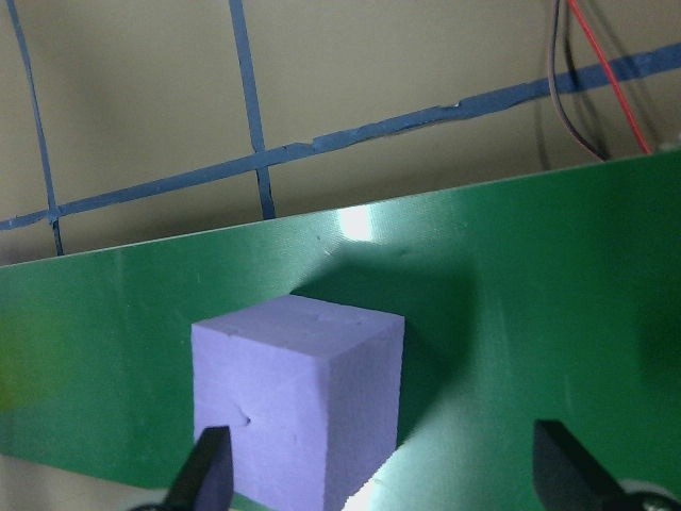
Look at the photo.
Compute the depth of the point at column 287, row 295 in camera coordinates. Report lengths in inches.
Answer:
Its depth is about 9 inches.
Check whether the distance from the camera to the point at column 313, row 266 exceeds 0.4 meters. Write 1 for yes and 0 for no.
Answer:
0
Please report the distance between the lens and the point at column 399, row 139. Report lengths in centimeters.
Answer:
Estimated at 26 centimeters.
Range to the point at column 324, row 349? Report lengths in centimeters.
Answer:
I'd estimate 16 centimeters.
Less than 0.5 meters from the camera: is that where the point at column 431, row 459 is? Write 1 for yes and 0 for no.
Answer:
1
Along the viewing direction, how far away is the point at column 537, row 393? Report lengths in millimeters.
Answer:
The point at column 537, row 393 sits about 179 millimeters away.
